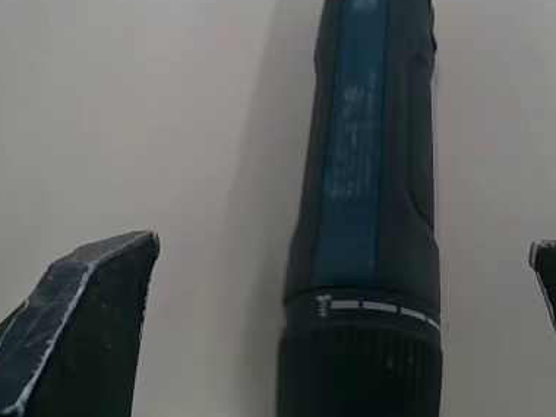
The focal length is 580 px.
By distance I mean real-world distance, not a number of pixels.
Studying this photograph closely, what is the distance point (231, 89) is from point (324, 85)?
60mm

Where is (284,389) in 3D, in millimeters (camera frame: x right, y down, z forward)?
(2, 37, 117)

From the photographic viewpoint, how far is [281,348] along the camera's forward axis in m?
0.123

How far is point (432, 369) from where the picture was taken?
114 millimetres

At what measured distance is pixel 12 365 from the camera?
0.063 metres

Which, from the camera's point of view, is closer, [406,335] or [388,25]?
[406,335]

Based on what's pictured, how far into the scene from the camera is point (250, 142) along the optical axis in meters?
0.195

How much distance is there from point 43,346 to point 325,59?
0.118 meters

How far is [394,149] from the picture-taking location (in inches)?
5.35

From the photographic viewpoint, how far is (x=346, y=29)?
160 millimetres

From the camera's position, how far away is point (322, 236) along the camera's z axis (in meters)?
0.129

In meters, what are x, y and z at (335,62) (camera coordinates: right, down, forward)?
(0.016, -0.040, 0.155)

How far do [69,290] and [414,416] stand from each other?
0.068 m

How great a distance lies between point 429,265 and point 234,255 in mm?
65

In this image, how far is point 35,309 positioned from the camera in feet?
0.227

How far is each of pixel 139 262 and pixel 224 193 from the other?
0.295ft

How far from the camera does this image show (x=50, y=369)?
0.063m

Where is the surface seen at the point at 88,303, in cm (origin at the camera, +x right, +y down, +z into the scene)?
(-2.3, 1.2, 7.2)
